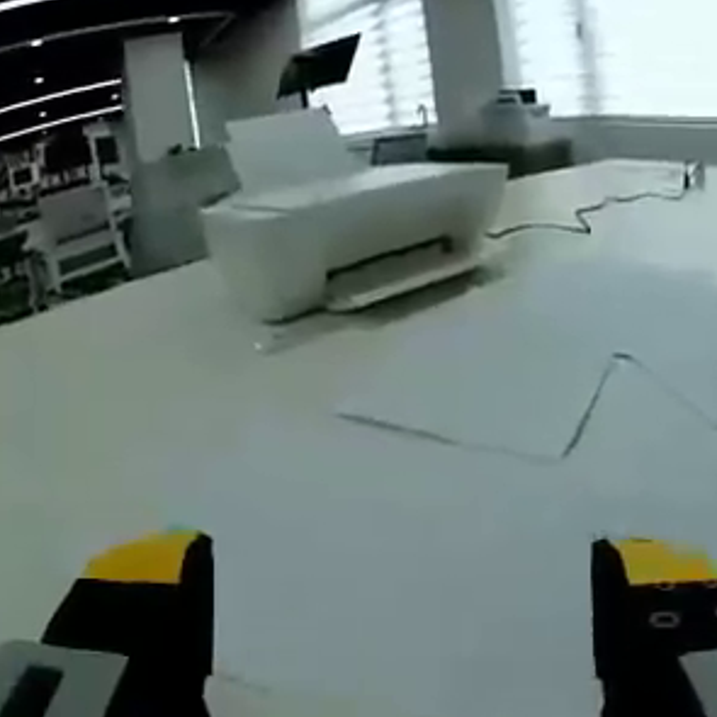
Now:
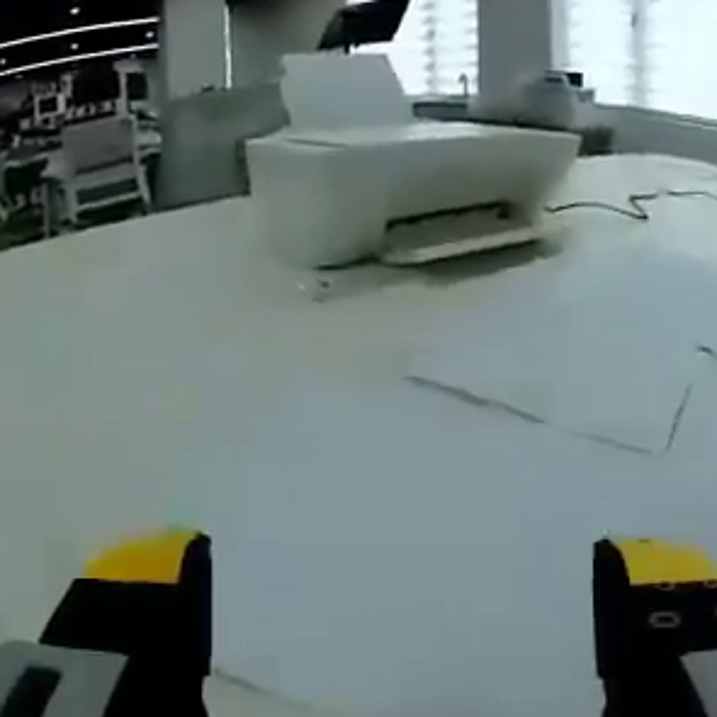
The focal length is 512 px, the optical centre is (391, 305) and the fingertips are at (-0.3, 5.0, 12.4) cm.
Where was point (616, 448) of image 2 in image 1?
[518, 459]
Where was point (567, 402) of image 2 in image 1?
[480, 422]
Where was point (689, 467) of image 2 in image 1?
[594, 473]
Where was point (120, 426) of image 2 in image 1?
[106, 475]
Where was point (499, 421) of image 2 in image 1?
[420, 448]
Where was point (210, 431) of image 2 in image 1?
[178, 473]
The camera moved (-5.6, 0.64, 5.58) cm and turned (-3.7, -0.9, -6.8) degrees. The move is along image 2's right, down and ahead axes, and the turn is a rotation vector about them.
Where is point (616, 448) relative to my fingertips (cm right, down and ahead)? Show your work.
Match in image 1: (518, 459)
Lens distortion: too large to triangulate
Estimated depth ≈ 28.5 cm
Right of the camera ≈ 13.9 cm
Down from the camera ≈ 8.8 cm
Offset = (right, down, depth) - fingertips = (13.9, 8.8, 28.5) - (-0.3, 5.0, 12.4) = (14.2, 3.8, 16.1) cm
If I closed now, would that point be between the fingertips? no
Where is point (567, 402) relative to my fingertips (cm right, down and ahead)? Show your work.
Match in image 1: (480, 422)
Lens distortion: too large to triangulate
Estimated depth ≈ 33.4 cm
Right of the camera ≈ 12.2 cm
Down from the camera ≈ 6.7 cm
Offset = (right, down, depth) - fingertips = (12.2, 6.7, 33.4) - (-0.3, 5.0, 12.4) = (12.5, 1.7, 21.0) cm
If I closed now, would that point be between the fingertips? no
